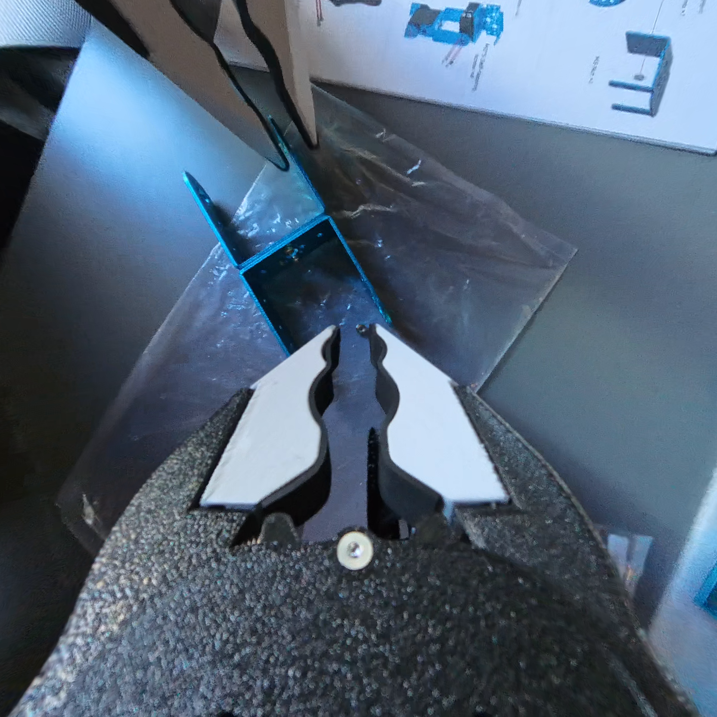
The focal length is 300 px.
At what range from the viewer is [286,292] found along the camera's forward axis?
0.179 metres

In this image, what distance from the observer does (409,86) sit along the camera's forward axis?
0.171 m

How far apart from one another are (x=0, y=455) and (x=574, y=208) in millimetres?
379

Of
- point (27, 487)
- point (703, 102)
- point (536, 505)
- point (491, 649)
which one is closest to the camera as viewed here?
point (491, 649)

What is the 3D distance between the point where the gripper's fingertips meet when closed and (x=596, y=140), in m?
0.168

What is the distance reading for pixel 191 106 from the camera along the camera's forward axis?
0.593 feet

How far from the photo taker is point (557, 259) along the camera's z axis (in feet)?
0.551

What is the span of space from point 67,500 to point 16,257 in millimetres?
157

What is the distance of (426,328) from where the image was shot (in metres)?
0.174

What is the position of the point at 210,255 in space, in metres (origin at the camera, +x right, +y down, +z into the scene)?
(-0.090, -0.062, 0.182)

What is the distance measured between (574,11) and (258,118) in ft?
0.594

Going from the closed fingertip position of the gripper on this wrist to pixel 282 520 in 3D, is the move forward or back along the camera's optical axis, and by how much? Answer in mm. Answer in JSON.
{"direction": "back", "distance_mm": 93}

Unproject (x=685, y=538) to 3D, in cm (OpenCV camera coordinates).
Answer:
(17.9, 9.9, 16.5)

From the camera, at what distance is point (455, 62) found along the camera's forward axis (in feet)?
0.554

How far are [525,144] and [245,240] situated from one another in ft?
0.552

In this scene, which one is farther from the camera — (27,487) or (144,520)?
(27,487)

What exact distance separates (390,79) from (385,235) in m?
0.088

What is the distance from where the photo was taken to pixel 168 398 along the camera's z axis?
7.30 inches

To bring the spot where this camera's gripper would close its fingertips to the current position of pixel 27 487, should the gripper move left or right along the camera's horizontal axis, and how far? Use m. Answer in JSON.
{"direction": "left", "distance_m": 0.211}

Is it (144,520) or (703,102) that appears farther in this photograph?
(703,102)

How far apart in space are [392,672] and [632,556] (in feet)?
0.675

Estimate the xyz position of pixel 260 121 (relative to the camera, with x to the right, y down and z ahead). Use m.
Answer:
(-0.046, -0.111, 0.141)

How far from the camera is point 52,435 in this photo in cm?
19.1

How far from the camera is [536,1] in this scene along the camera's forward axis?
16.4cm

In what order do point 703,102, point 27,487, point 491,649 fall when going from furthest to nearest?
point 27,487 > point 703,102 > point 491,649

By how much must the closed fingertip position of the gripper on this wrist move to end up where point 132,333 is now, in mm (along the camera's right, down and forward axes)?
(-139, 0, 34)
